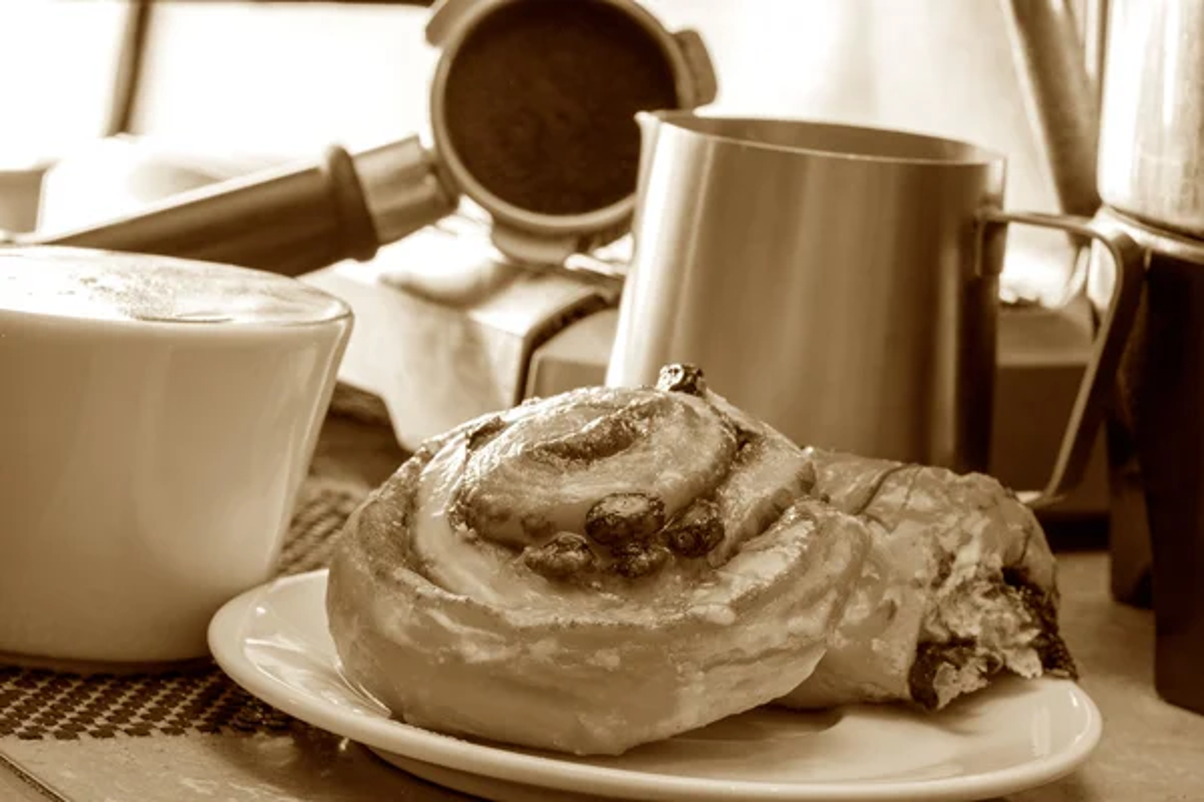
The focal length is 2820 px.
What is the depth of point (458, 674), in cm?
51.7
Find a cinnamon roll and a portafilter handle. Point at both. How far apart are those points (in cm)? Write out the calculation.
Cinnamon roll: pixel (592, 570), depth ≈ 52.7 cm
Portafilter handle: pixel (285, 213), depth ≈ 78.1 cm
Difference in the image plane ≈ 12.0 cm
Depth difference = 78.1 − 52.7 = 25.4 cm
Total distance = √(difference in the image plane² + depth difference²) = √(12.0² + 25.4²) = 28.1 cm
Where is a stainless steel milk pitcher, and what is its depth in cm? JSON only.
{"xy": [843, 285], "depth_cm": 63.9}
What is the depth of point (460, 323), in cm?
78.7
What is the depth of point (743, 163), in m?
0.641
